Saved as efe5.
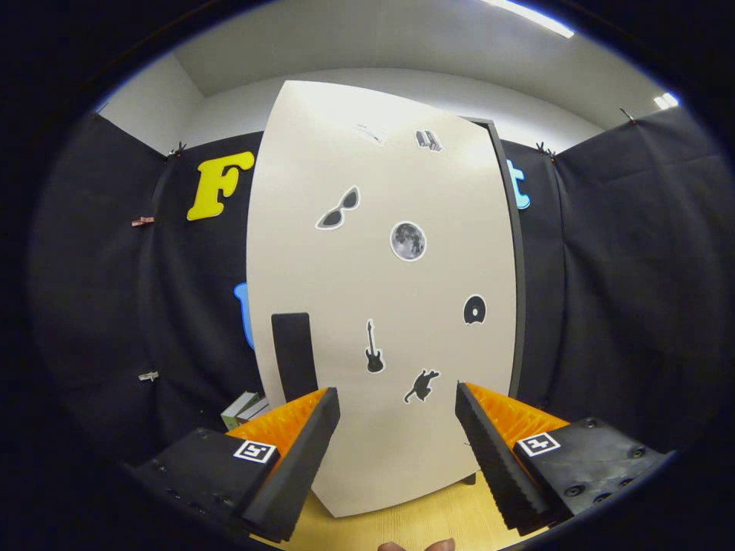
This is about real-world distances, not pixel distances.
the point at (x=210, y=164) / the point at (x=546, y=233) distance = 135.0 centimetres
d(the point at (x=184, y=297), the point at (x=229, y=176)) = 53.3 centimetres
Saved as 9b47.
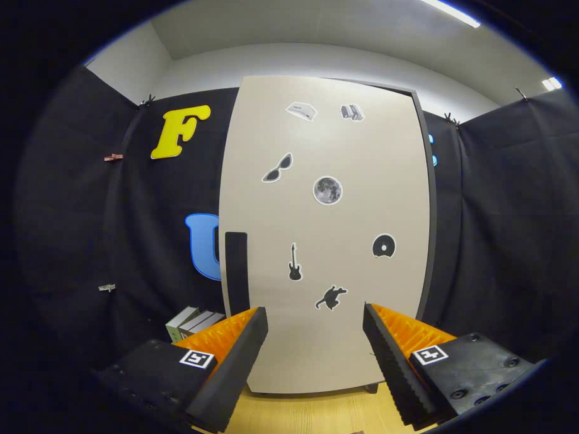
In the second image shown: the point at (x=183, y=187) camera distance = 82.3 centimetres
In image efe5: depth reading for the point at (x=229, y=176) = 78.4 centimetres
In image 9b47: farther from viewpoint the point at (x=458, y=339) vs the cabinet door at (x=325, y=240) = The cabinet door at (x=325, y=240)
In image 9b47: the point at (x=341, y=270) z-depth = 25.3 centimetres
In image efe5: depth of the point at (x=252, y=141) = 80.9 centimetres
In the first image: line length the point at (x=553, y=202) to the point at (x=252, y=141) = 123.4 centimetres
